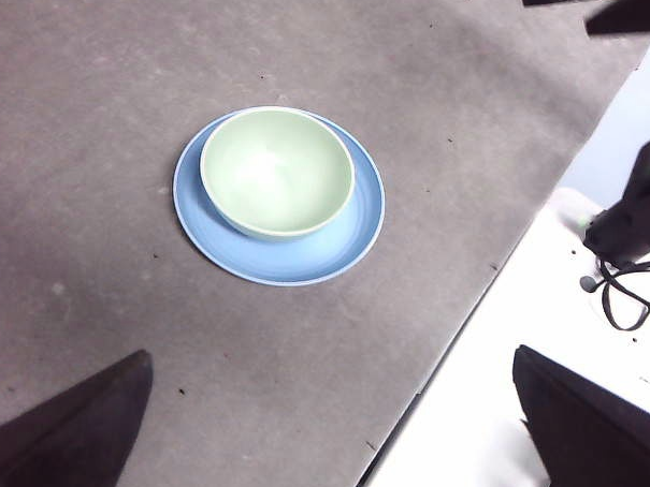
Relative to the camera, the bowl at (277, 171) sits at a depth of 0.49 m.
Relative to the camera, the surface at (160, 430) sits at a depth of 0.38 m.
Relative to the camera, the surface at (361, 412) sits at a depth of 0.41 m.
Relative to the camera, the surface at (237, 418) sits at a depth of 0.39 m.
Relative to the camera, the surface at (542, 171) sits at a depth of 0.57 m.
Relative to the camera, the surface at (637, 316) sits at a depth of 0.49 m.
